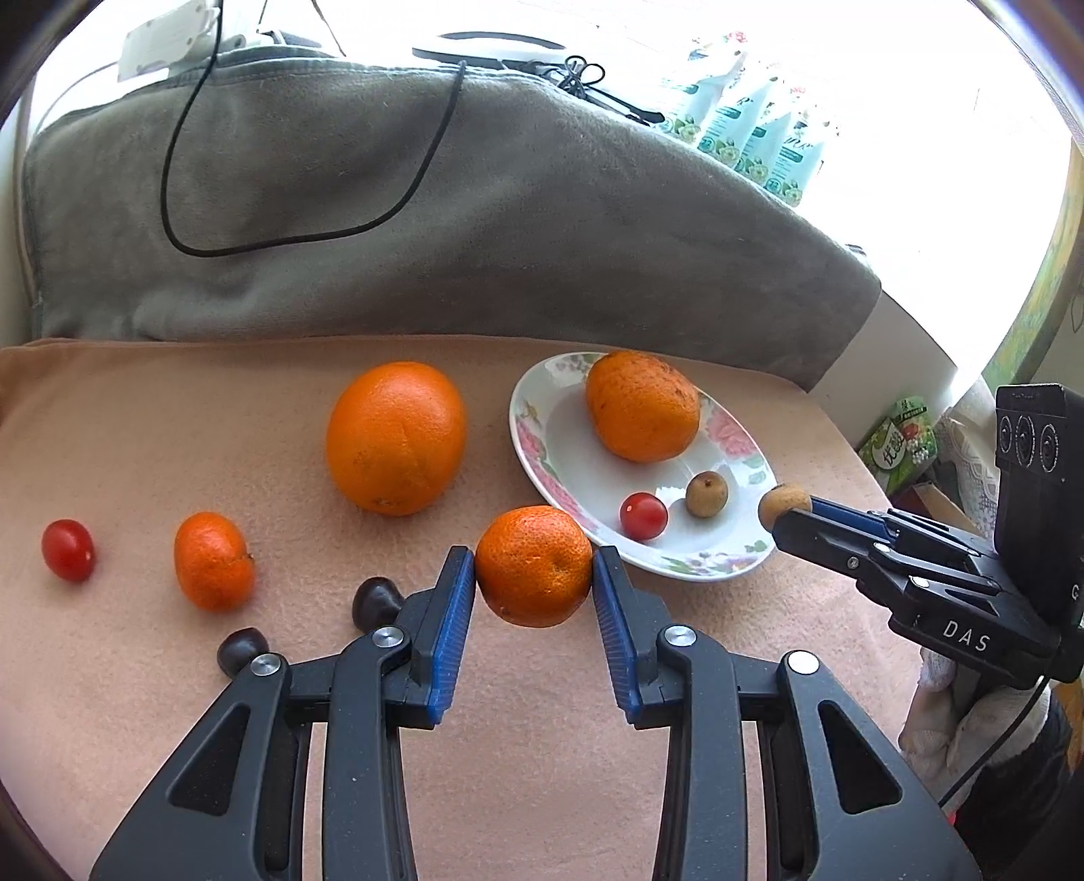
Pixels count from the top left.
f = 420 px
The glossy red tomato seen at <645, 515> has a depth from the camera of 20.6 cm.
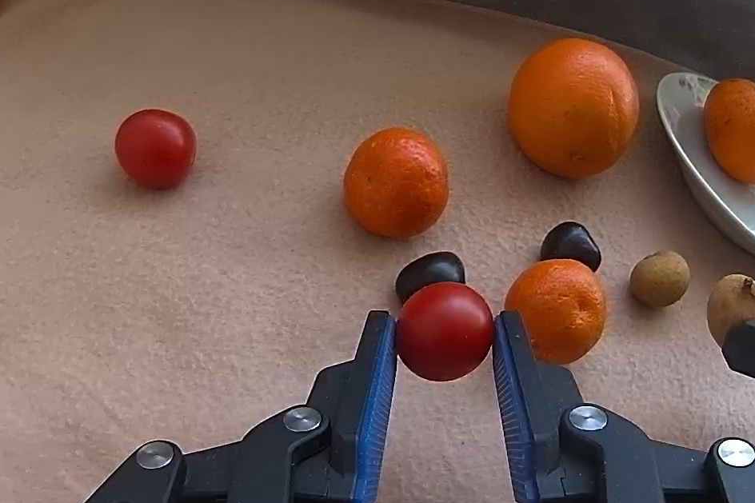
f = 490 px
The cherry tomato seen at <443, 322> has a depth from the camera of 11.2 cm.
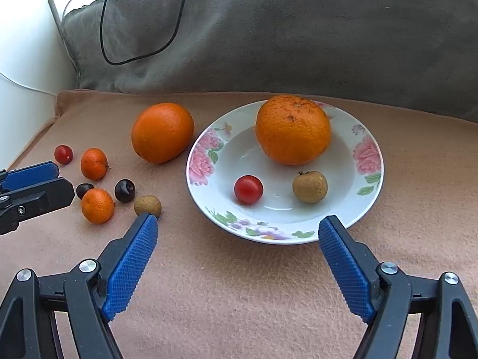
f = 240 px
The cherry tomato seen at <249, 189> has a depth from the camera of 20.2 cm.
